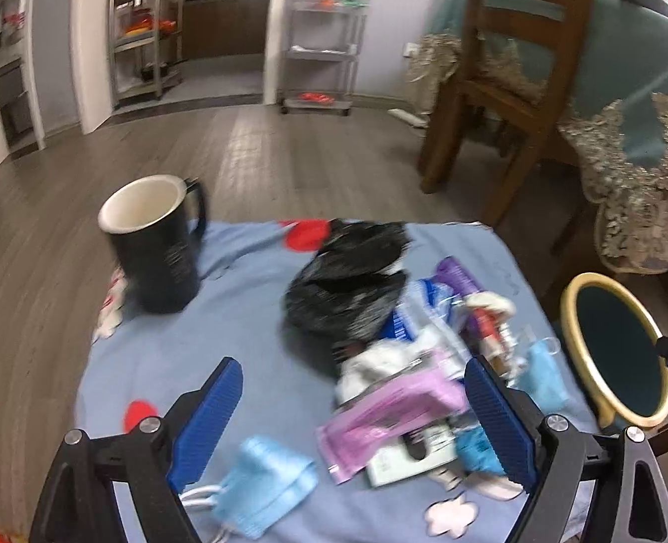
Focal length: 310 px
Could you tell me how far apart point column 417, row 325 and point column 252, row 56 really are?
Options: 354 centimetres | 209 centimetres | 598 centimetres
354 centimetres
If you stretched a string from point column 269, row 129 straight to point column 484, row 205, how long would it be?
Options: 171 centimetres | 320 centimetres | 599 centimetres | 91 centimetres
91 centimetres
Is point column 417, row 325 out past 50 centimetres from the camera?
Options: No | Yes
No
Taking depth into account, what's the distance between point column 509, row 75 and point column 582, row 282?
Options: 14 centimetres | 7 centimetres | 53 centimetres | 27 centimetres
53 centimetres
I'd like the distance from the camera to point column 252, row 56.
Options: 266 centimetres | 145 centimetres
266 centimetres
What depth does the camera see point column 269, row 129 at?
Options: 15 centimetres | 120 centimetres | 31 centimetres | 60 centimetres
120 centimetres
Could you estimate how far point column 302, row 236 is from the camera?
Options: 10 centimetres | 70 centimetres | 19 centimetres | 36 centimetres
36 centimetres
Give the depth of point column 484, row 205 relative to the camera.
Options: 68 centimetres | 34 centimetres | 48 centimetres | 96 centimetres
96 centimetres
